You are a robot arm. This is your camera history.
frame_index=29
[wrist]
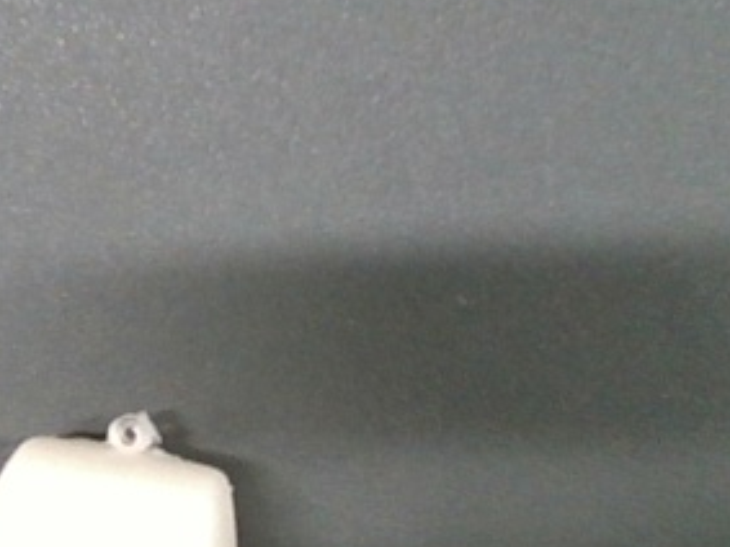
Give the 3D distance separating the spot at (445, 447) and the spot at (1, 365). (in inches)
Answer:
Approximately 2.8 in.
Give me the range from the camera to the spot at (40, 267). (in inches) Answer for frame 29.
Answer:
About 5.9 in.
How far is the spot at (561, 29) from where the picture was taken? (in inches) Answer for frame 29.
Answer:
Estimated at 5.9 in.
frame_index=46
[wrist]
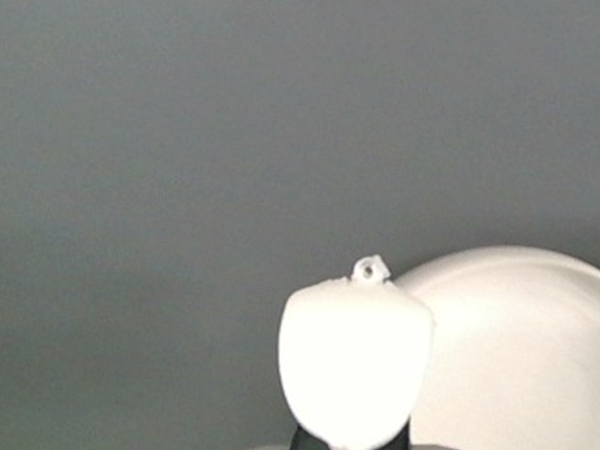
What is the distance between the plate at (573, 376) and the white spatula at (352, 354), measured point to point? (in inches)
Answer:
The distance is about 11.9 in.
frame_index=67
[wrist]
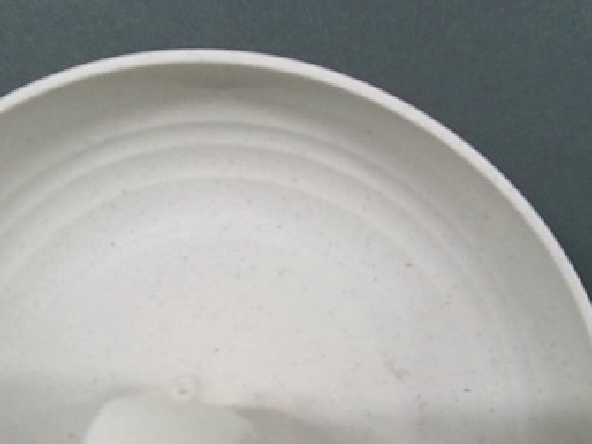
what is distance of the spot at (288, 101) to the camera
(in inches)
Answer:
It's roughly 6.5 in from the lens.
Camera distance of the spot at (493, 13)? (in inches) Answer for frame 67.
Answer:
The camera is 7.1 in from the spot at (493, 13).
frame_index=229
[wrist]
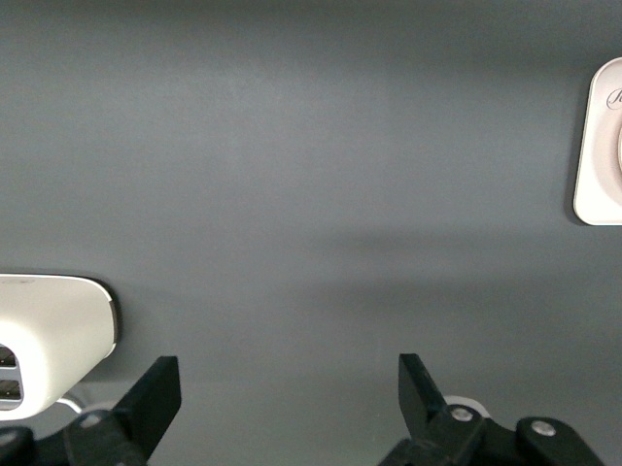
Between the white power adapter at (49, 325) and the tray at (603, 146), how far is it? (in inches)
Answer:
Close to 29.7 in.
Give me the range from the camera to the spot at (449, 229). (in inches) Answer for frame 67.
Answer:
That's 6.8 in.
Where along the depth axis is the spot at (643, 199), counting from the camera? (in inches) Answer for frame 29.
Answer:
6.1 in or so.
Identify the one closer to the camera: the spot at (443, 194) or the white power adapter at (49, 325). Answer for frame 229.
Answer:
the white power adapter at (49, 325)
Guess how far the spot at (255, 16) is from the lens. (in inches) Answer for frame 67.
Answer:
Looks like 7.2 in.
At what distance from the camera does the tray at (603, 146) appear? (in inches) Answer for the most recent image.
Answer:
The depth is 20.3 in.
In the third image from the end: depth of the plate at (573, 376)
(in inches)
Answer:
It's 15.4 in away.
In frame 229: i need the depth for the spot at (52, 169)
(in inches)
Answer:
It's roughly 21.1 in from the lens.
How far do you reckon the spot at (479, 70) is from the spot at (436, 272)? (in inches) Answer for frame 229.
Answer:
Around 11.2 in.
